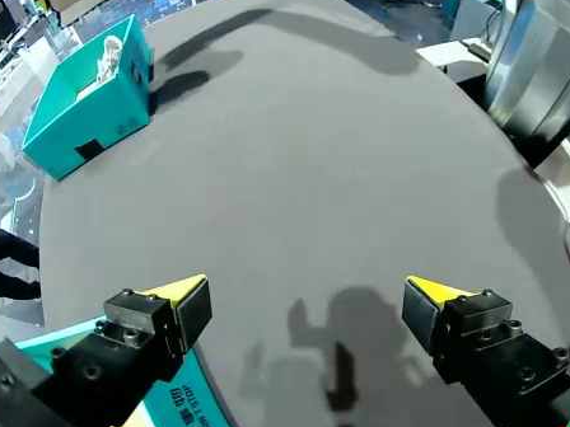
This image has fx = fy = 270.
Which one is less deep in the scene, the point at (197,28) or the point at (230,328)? The point at (230,328), it seems.
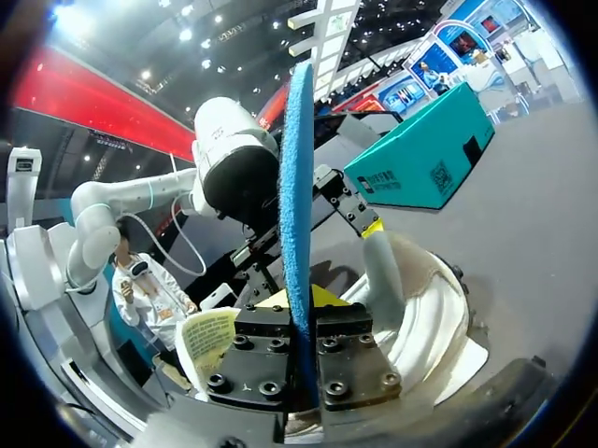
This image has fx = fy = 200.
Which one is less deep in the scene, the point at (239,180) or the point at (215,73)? The point at (239,180), it seems.
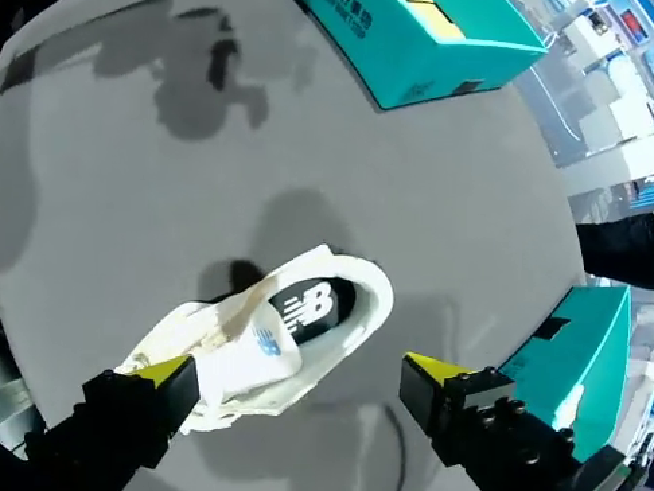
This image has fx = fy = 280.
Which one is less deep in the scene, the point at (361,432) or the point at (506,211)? The point at (361,432), it seems.
